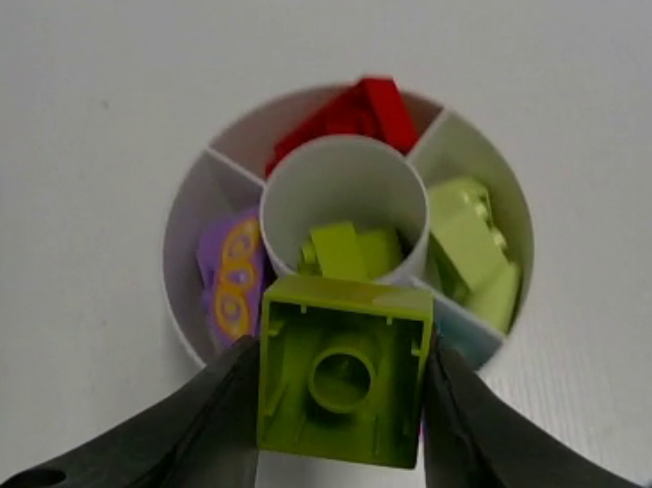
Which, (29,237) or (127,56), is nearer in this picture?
(29,237)

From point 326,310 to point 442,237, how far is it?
15.2 cm

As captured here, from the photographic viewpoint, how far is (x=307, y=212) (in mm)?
281

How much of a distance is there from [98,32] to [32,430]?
244mm

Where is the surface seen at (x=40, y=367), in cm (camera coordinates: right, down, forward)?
(-14.6, 6.4, 36.4)

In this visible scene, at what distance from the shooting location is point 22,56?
0.445 metres

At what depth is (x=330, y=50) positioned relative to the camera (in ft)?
1.414

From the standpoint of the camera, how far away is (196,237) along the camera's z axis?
297 millimetres

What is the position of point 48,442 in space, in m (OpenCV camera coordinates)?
(-0.136, 0.098, 0.347)

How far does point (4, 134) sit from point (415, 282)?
28.7 cm

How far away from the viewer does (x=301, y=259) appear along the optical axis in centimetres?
27.6

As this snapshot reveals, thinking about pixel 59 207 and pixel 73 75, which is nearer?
pixel 59 207

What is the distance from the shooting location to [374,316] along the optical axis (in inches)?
5.18

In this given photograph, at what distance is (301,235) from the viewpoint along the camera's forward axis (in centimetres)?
28.1

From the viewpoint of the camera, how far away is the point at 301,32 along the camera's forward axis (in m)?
0.438

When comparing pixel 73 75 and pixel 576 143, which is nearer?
pixel 576 143

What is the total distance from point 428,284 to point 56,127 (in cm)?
25.9
